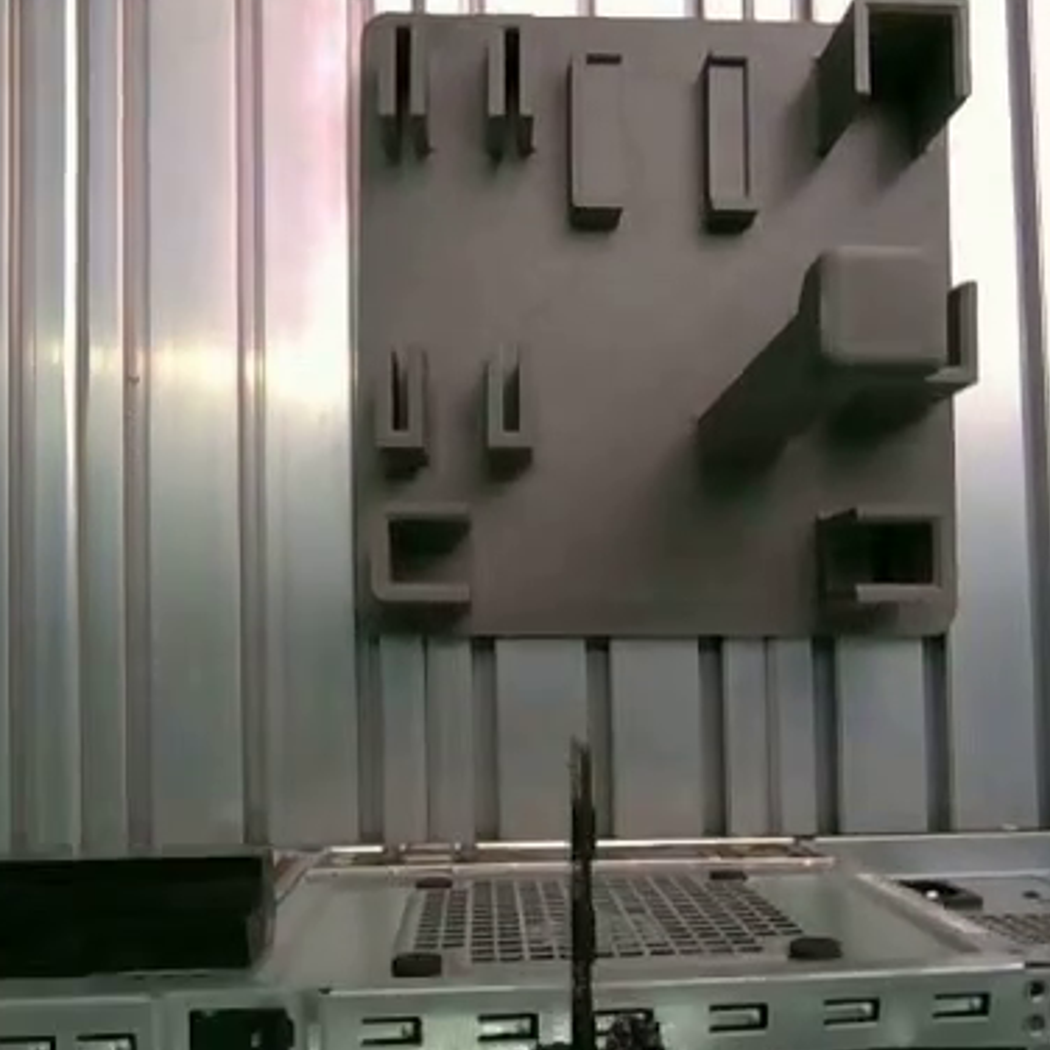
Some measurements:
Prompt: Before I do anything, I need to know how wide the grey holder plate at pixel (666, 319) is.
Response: 7.9 in

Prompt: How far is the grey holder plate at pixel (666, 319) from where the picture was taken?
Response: 15.0 in

